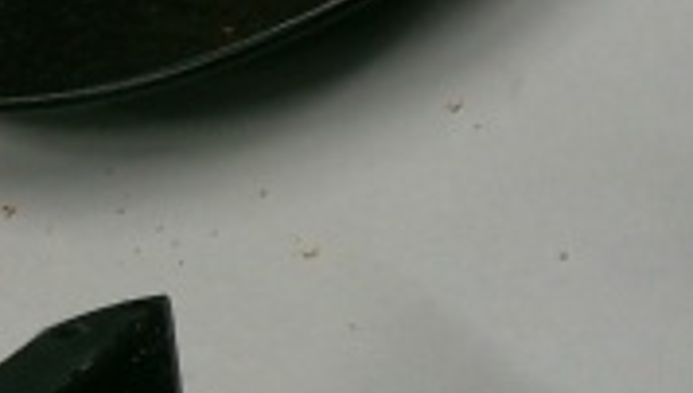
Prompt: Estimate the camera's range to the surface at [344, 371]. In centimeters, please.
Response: 13.5 cm.

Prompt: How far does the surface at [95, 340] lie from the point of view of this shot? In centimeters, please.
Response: 8.1 cm.

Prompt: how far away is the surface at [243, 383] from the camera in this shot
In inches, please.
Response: 5.5 in.

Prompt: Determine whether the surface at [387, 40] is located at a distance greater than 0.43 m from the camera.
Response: No.

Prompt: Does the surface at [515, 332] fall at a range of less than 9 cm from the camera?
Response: No.

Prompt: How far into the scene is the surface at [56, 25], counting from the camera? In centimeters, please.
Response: 19.7 cm.

